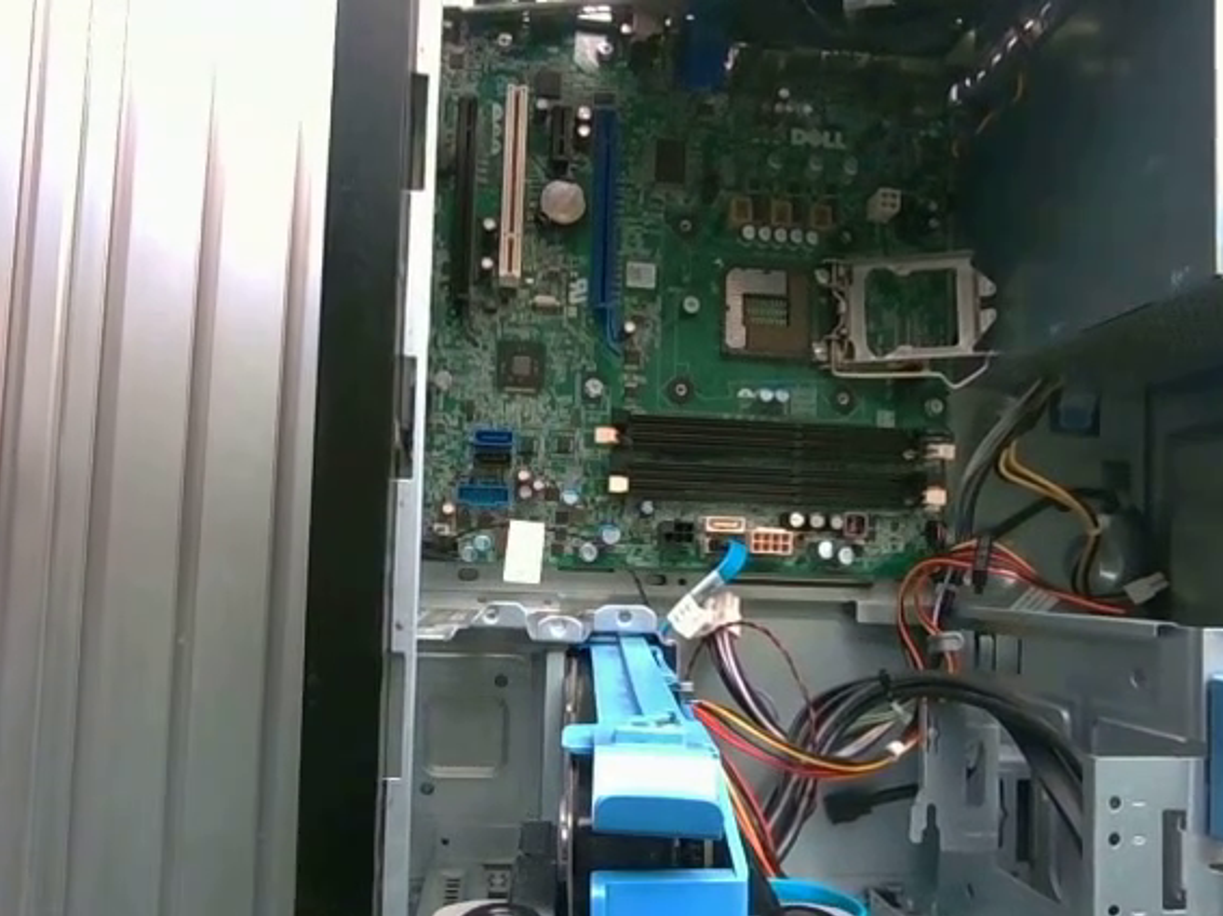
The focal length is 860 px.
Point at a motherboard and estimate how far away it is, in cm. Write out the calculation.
Position in the image: (707, 292)
Endpoints: (696, 567), (720, 51)
Apparent span = √((720 − 696)² + (567 − 51)²) = 517 px
Physical span ≈ 23.0 cm
Depth = focal length × physical span / apparent span = 860 × 23.0 / 517 = 38.3 cm
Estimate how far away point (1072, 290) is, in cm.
32.0
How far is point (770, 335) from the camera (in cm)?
38.6
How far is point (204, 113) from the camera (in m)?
0.387
